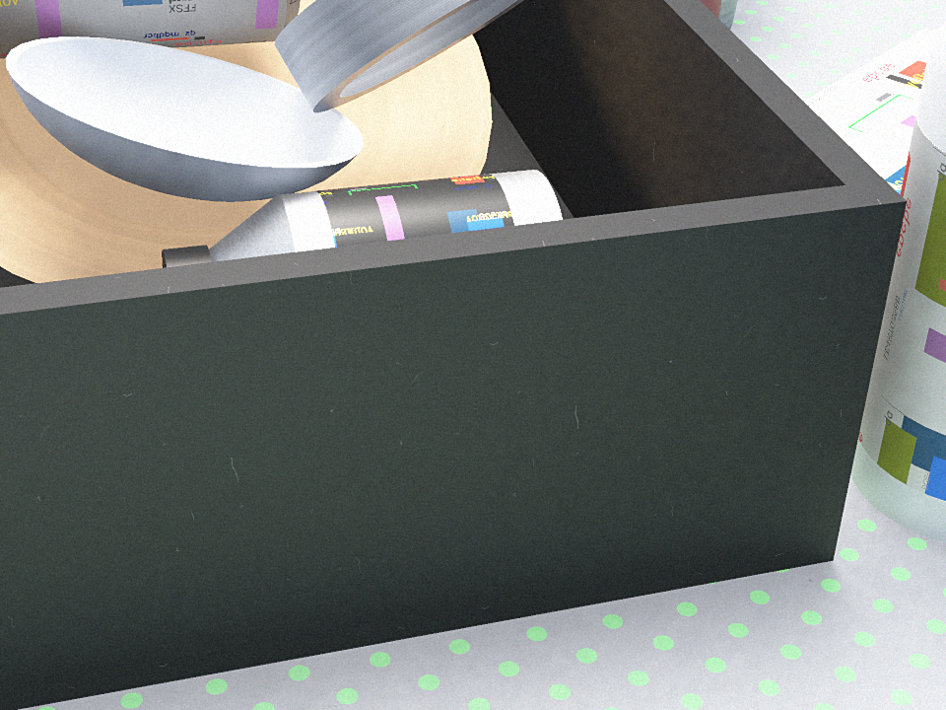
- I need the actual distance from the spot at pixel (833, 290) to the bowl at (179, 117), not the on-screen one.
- 0.239 m
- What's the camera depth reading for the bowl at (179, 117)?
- 0.524 m
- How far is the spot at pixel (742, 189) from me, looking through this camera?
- 0.454 m
